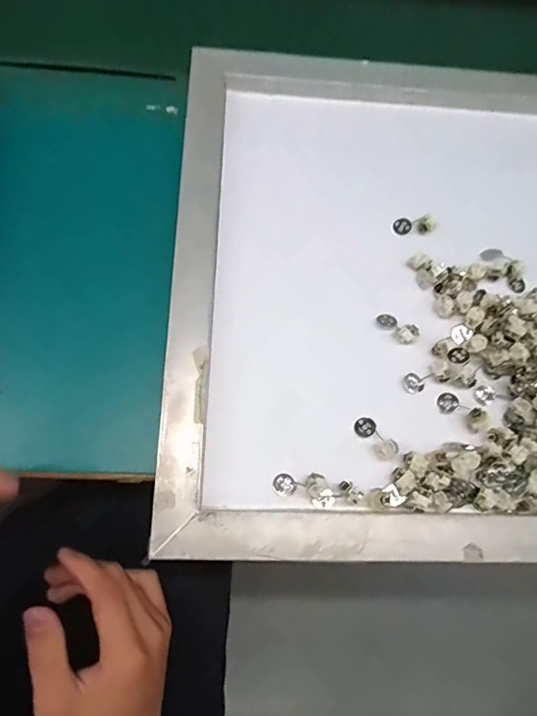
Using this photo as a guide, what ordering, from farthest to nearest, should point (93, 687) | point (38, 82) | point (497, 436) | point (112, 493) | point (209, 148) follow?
point (112, 493), point (38, 82), point (209, 148), point (497, 436), point (93, 687)

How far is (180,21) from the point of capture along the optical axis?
473mm

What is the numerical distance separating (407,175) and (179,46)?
0.266m

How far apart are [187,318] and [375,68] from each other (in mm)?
290

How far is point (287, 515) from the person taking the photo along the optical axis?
12.04 inches

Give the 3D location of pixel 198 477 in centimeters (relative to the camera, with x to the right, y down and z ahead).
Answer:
(-4.6, 7.8, 30.7)

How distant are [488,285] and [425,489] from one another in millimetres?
179

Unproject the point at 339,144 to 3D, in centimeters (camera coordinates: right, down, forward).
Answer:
(6.4, -19.2, 42.5)

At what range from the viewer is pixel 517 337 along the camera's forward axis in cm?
35.2

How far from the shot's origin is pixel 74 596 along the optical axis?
0.348 meters

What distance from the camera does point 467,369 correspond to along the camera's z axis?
0.349 meters

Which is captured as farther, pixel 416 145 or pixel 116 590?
pixel 416 145

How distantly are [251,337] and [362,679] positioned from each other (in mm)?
914

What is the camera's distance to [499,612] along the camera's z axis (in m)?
1.072

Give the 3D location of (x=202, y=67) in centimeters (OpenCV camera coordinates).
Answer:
(-5.6, -24.5, 39.9)

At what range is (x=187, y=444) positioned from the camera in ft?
1.022

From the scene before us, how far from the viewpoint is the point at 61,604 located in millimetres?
344

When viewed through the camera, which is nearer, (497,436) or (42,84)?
(497,436)

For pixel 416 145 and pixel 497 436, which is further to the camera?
pixel 416 145

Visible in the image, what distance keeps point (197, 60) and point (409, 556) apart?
0.423m

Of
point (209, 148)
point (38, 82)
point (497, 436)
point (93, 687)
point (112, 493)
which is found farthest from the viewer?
point (112, 493)

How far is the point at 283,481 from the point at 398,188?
0.296m

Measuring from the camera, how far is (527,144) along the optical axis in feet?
1.426
